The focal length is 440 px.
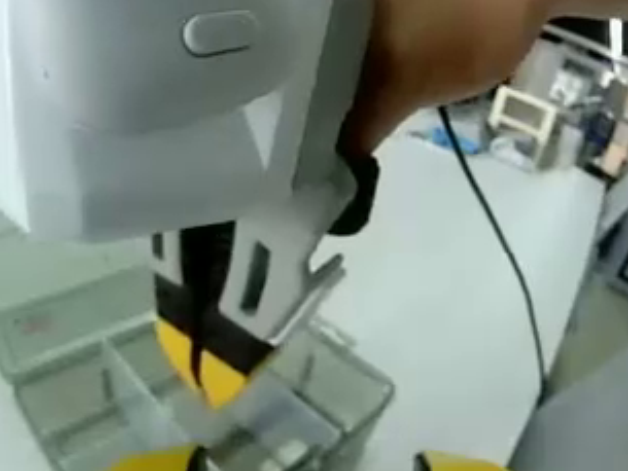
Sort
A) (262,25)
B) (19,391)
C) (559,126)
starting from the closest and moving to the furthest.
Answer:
1. (262,25)
2. (19,391)
3. (559,126)

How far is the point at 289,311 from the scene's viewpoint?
0.126m

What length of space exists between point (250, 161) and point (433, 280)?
0.389 metres

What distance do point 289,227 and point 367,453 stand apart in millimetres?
179

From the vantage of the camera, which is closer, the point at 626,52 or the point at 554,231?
the point at 554,231

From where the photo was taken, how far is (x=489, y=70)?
0.100 meters

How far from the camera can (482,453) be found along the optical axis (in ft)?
0.802

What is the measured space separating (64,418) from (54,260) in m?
0.097

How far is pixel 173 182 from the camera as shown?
61mm

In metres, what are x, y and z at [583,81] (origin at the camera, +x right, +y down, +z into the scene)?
(3.204, -1.896, 4.266)

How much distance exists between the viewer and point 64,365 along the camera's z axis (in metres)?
0.182

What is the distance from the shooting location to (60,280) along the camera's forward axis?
0.229m

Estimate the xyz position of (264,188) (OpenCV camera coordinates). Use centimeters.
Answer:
(-0.9, -0.8, 7.6)

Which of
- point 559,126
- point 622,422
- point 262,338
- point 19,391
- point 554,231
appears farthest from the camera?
point 559,126

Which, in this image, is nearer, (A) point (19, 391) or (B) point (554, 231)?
(A) point (19, 391)

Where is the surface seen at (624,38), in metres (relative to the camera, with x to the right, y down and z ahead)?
(3.453, -2.275, 3.589)

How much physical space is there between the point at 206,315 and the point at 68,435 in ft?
0.422

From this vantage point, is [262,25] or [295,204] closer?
[262,25]

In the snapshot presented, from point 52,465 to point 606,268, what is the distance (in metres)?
3.220

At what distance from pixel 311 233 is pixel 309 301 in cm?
2.6

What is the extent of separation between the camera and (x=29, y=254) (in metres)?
0.228

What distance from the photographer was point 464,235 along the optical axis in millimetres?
562

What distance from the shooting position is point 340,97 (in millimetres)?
85
